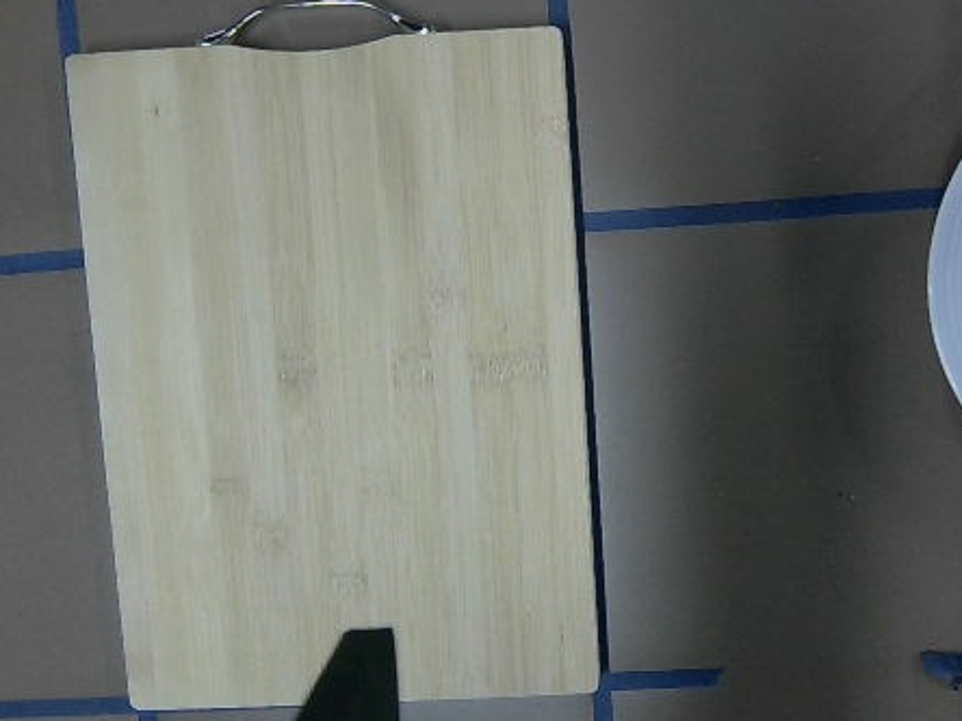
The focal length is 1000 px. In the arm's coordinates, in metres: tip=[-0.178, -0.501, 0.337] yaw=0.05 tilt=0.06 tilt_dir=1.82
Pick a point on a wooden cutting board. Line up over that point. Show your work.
Wooden cutting board: at (330, 234)
Going straight down, the gripper lands at: (655, 366)
Offset right in the image ≈ -0.157 m
Offset up in the image ≈ 0.070 m
Image right, in the arm's axes = (cos(yaw), sin(yaw)) = (cos(0.05), sin(0.05)) = (0.999, 0.050)
Image up, in the arm's axes = (-sin(yaw), cos(yaw)) = (-0.050, 0.999)
Move = offset right · image right + offset up · image up = -0.157 · (0.999, 0.050) + 0.070 · (-0.050, 0.999) = (-0.160, 0.062) m
Target = tip + move = (-0.178, -0.501) + (-0.160, 0.062) = (-0.338, -0.439) m
Length of the move = √((-0.160)² + 0.062²) = 0.172 m
Lined up before moving (within 0.02 m)? 0.172 ≥ 0.02, so no
